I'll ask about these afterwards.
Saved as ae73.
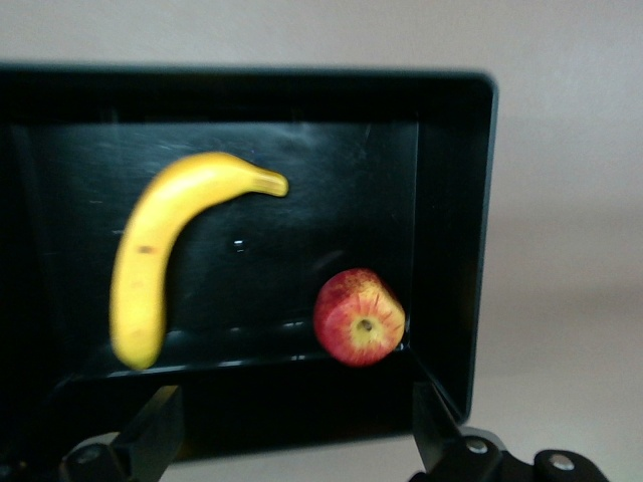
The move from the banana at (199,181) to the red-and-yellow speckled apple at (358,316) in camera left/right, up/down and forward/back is 4.4 inches right, 3.8 inches down and 0.5 inches forward.
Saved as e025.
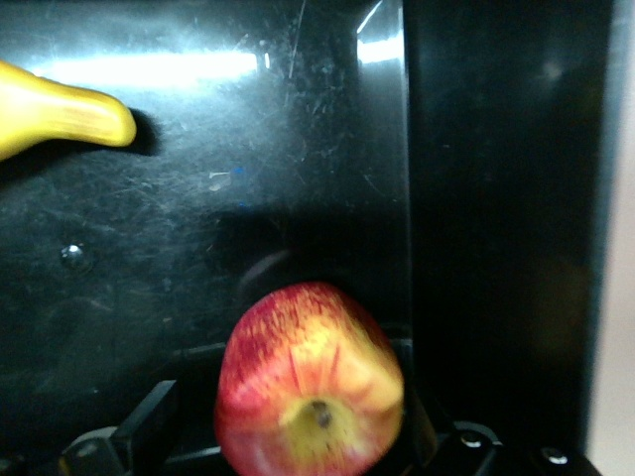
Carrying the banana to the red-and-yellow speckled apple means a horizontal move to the right in the frame.
